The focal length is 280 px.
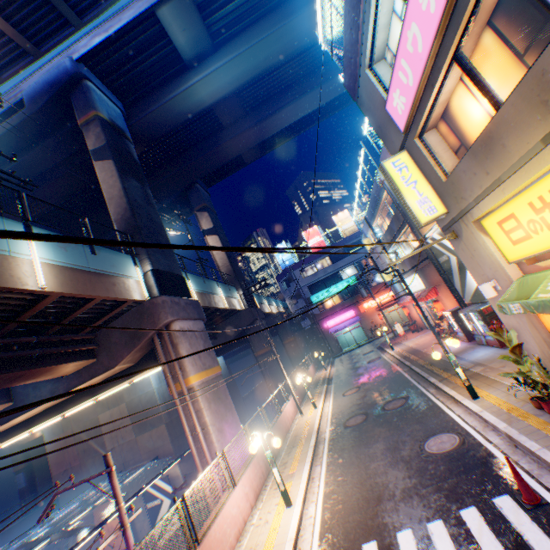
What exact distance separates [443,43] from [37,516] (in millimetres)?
37124

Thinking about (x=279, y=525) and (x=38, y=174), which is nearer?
(x=279, y=525)

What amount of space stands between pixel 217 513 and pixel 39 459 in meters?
37.8

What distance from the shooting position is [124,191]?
15516 millimetres

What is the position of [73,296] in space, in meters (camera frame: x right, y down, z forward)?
(-7.34, 0.77, 10.02)

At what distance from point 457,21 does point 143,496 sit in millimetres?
31958

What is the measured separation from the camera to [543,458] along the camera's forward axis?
19.8ft

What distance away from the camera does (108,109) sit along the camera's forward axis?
18.4m

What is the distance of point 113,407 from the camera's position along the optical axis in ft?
79.7

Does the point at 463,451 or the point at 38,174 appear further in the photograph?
the point at 38,174

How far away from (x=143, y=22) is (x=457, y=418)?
87.6ft

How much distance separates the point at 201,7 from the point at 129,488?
3614cm

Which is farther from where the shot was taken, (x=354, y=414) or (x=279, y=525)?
(x=354, y=414)

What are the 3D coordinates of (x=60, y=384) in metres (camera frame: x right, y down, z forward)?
(-10.76, 5.50, 13.80)

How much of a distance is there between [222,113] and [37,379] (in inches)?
944

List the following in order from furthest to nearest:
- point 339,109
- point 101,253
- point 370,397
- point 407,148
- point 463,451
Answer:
point 339,109 > point 370,397 > point 101,253 > point 407,148 > point 463,451

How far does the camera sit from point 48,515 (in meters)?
8.25

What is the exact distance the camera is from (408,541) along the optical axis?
19.1ft

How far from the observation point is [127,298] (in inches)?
487

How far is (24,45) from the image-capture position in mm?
14797

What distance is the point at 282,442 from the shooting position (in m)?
14.5

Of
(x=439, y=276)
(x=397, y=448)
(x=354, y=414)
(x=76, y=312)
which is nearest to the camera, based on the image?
(x=397, y=448)

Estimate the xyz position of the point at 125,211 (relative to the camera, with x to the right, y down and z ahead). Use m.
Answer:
(-8.31, -3.50, 15.24)
